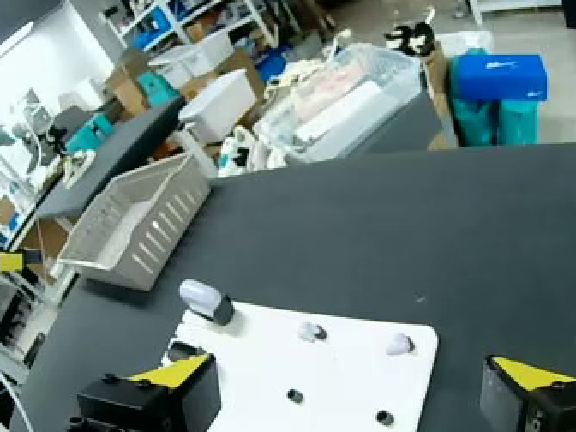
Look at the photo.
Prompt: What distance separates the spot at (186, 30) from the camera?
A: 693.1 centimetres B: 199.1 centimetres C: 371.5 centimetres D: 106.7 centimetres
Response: C: 371.5 centimetres

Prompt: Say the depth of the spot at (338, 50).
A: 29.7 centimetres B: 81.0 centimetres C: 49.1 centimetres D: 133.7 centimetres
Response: D: 133.7 centimetres

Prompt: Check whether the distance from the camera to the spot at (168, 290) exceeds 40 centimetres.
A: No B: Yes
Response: B: Yes

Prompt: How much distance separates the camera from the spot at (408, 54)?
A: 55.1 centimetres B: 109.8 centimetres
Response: B: 109.8 centimetres

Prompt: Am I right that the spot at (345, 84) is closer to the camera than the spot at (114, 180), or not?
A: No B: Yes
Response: A: No

